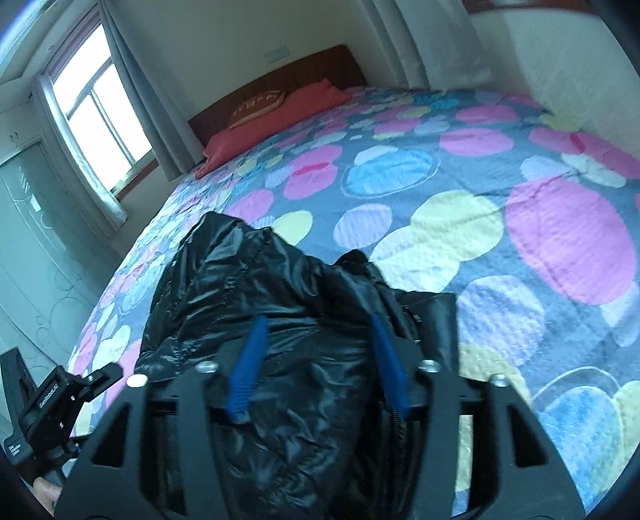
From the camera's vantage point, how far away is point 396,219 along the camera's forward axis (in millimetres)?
270

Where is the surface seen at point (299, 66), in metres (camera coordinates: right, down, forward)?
(-0.149, -1.305, 1.282)

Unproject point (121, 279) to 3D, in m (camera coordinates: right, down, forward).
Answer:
(-0.675, 0.068, 0.626)

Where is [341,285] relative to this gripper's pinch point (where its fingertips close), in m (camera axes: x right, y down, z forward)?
(0.011, -0.021, 0.017)

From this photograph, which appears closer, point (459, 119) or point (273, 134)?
point (459, 119)

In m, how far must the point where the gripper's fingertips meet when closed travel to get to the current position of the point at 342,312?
0.017

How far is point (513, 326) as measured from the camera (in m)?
0.134

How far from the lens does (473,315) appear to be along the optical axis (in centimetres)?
15.7

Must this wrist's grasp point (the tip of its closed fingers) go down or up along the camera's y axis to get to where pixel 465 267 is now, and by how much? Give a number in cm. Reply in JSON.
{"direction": "up", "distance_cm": 3.0}

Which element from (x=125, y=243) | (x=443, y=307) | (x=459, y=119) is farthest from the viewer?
(x=125, y=243)

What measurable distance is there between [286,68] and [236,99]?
1.336ft

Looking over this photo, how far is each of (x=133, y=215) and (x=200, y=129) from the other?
1.085 metres

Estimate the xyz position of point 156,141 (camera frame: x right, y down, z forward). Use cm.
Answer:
(-120.2, -85.8, 134.3)

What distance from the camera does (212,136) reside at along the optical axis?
4.729ft

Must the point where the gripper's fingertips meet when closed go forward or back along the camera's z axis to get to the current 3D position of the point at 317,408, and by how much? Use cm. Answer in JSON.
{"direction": "back", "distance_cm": 2.3}

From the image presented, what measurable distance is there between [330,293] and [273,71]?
69.37 inches

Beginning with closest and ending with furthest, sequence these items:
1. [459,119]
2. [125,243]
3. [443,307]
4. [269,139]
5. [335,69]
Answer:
[443,307], [459,119], [269,139], [335,69], [125,243]

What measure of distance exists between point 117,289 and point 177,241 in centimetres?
30.0

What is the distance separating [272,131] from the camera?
1.138 metres

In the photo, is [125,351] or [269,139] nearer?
[125,351]

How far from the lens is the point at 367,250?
0.259 m

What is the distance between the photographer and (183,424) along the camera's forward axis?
0.045m

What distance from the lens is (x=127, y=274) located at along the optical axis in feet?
2.039

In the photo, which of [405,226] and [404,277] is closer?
[404,277]

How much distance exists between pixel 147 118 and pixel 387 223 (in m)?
1.905

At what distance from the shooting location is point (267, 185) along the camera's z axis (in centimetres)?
53.7

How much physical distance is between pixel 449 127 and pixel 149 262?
2.673ft
